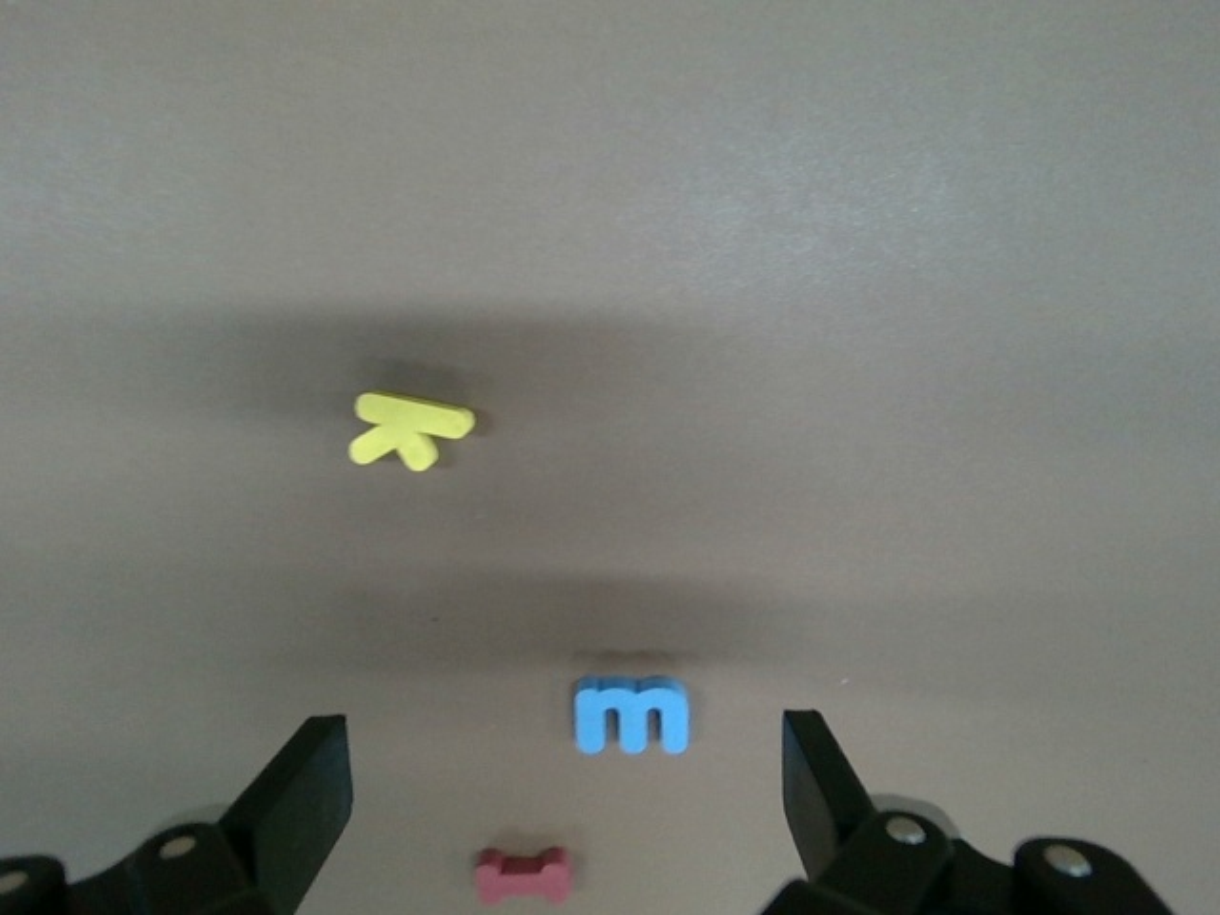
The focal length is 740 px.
**Give an estimate of the overall length of the blue letter. (Unit: inches) Digits only.**
1.5

**I need the width of the blue letter. (Unit: inches) Digits only.**
1.0

**Guess how far the blue letter is from the lens. (Unit: inches) Digits only.**
9.4

